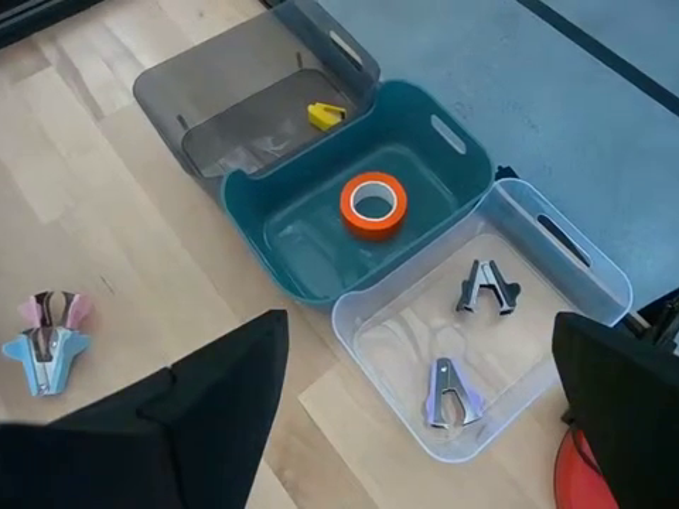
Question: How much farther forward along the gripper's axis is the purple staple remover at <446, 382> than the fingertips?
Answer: 21.8 cm from the fingertips.

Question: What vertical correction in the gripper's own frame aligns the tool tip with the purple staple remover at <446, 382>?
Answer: It's 17.5 cm down in the gripper's frame.

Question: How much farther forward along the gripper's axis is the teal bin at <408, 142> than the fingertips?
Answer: 37.6 cm from the fingertips.

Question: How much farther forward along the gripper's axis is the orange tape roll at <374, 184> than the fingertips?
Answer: 33.3 cm from the fingertips.

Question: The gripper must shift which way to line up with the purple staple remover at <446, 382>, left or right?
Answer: Should be right.

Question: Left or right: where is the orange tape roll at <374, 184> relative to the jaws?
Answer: The orange tape roll at <374, 184>? left.

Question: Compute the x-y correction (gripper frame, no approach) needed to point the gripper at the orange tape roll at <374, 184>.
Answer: Shift 1.9 cm left and 3.6 cm down.

